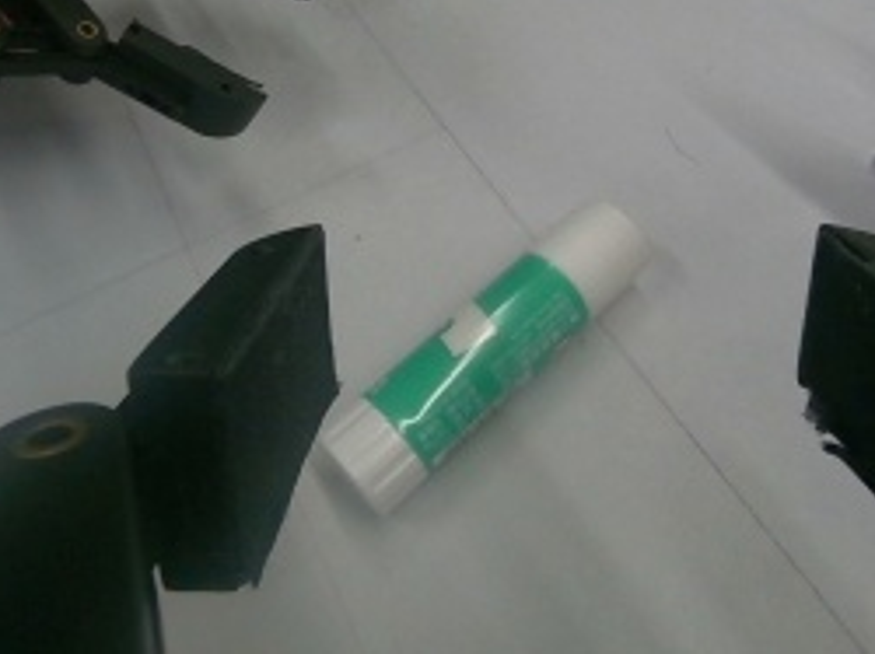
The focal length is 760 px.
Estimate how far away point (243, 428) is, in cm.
7.2
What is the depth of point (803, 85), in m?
0.26
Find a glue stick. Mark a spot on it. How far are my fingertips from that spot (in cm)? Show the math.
Where the fingertips would meet: pixel (558, 292), depth ≈ 11.2 cm
Glue stick: pixel (460, 372), depth ≈ 17.7 cm
Ahead = object depth - fingertip depth = 17.7 - 11.2 = 6.5 cm
Right of the fingertips ≈ -1.8 cm
Down from the fingertips ≈ 2.4 cm
Total distance = √(ahead² + right² + down²) = √(6.5² + (-1.8)² + 2.4²) = 7.2 cm
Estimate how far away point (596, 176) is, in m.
0.24
